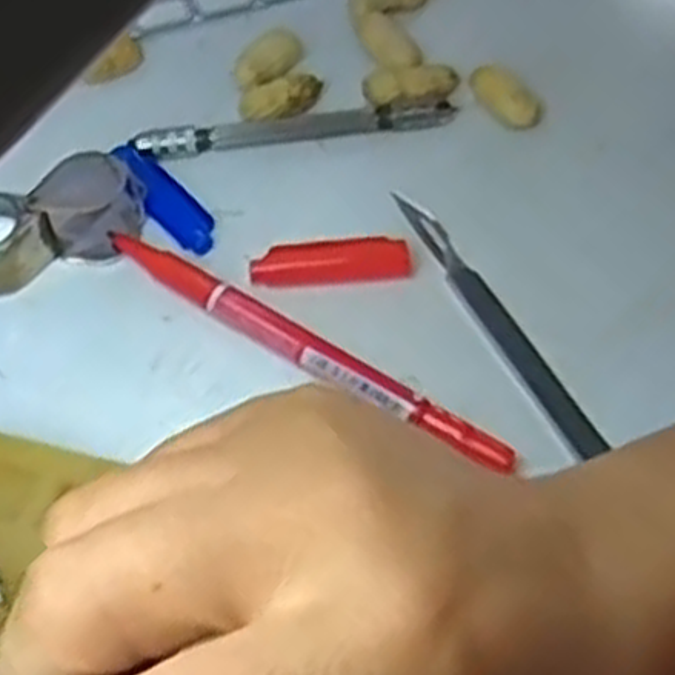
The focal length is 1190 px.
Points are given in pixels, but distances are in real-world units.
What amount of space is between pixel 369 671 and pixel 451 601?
0.057 ft

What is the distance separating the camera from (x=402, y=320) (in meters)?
0.344

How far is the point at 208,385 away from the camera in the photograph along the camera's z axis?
1.066 ft

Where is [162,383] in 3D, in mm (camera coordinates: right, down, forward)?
(-49, 13, 327)

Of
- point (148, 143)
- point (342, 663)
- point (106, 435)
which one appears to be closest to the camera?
point (342, 663)

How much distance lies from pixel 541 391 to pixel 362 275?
0.200ft

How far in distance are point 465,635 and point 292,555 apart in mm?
27

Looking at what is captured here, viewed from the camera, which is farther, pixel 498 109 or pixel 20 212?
pixel 498 109

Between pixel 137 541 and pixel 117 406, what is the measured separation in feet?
0.496

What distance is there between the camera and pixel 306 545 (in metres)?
0.178

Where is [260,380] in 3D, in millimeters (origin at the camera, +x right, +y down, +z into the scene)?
(-21, 12, 325)

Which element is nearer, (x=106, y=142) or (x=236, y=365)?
(x=236, y=365)

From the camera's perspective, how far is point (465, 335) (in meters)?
0.339

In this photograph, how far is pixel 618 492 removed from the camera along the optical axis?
0.228m

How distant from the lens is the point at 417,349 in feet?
1.113

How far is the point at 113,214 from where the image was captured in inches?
14.16

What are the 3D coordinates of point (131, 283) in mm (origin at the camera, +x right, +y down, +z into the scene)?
(-61, -16, 349)

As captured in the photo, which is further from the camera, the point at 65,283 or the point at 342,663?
the point at 65,283

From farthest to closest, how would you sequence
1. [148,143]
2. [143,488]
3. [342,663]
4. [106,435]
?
[148,143]
[106,435]
[143,488]
[342,663]

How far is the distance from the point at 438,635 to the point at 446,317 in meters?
0.179

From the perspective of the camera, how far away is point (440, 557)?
18.0cm

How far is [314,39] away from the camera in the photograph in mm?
411

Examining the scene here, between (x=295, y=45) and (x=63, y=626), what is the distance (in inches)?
10.63
